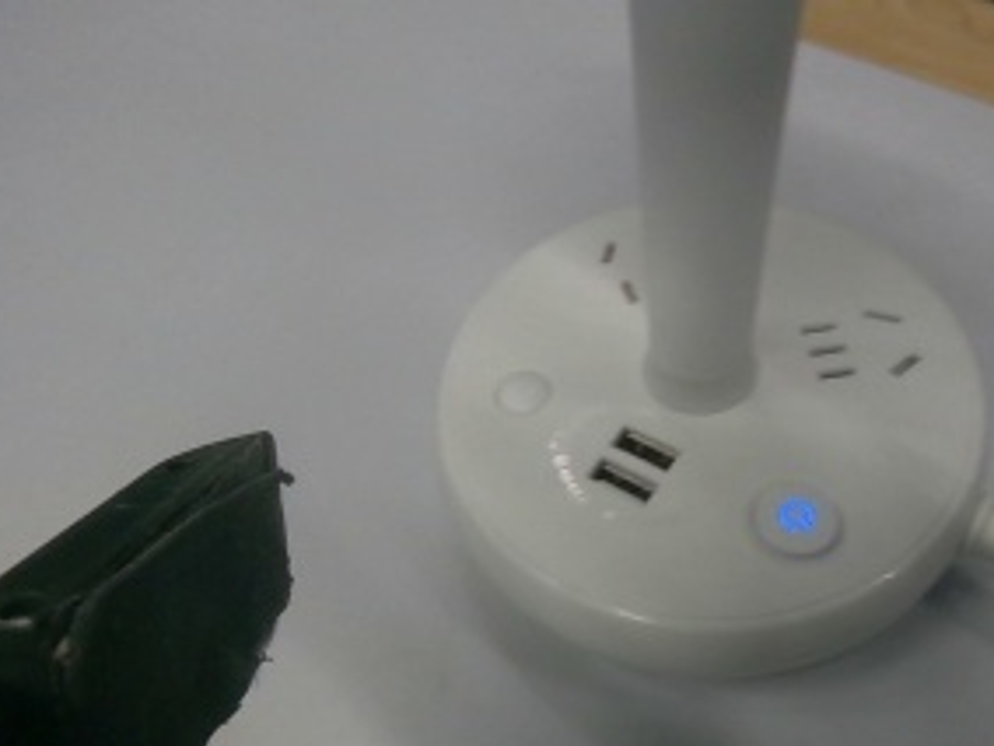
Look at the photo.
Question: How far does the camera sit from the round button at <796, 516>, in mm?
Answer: The camera is 141 mm from the round button at <796, 516>.

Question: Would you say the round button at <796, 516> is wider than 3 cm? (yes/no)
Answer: No.

